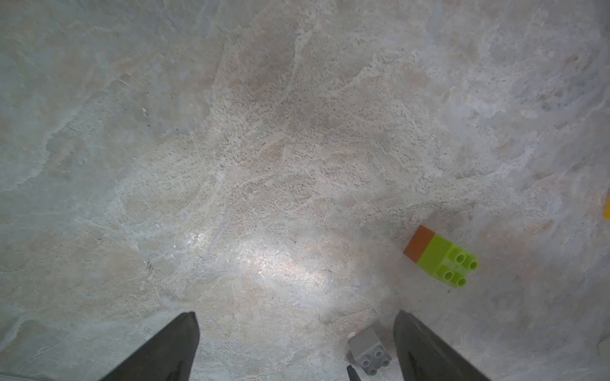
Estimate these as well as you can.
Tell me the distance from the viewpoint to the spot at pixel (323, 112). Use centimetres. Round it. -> 16 centimetres, roughly.
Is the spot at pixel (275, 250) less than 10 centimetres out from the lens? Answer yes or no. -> No.
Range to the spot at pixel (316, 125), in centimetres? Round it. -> Estimated at 16 centimetres.
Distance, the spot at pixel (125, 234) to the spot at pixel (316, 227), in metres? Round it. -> Somewhere around 0.15 metres.
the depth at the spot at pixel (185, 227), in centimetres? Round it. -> Close to 17 centimetres.
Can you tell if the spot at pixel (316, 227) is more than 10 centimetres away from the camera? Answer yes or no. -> Yes.
